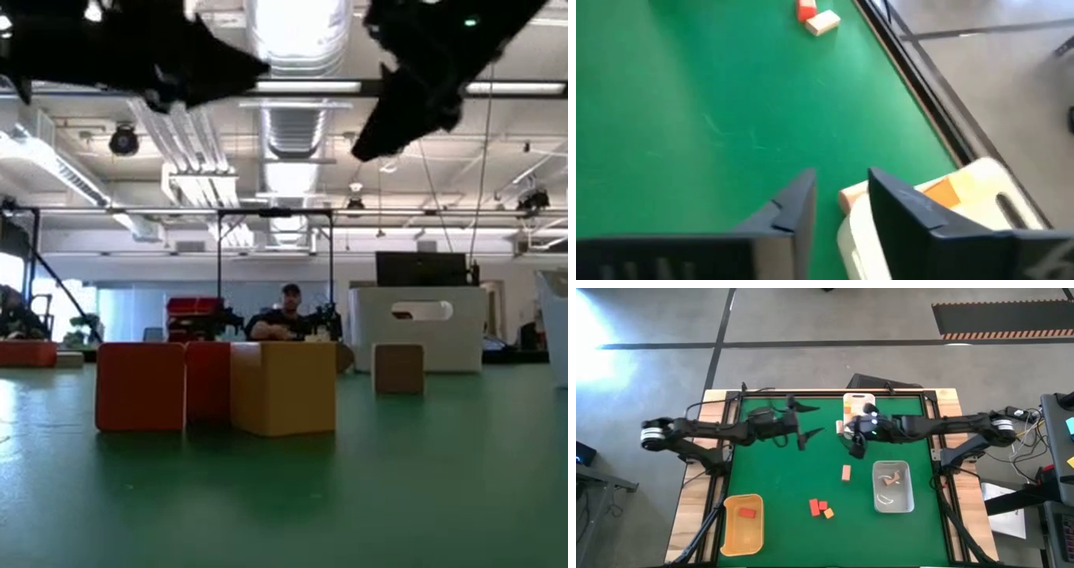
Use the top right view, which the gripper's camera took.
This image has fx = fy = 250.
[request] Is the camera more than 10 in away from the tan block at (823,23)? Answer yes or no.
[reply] Yes.
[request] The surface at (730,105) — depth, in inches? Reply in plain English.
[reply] The surface at (730,105) appears at a camera distance of 14 in.
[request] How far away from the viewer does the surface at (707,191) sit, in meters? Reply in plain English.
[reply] From the viewpoint of this photo, the surface at (707,191) is 0.28 m away.
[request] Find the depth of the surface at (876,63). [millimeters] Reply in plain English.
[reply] The distance between the lens and the surface at (876,63) is 448 mm.
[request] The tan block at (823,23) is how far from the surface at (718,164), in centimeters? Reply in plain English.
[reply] The estimated distance from the tan block at (823,23) to the surface at (718,164) is 31 cm.
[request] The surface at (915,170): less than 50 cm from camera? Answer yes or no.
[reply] Yes.
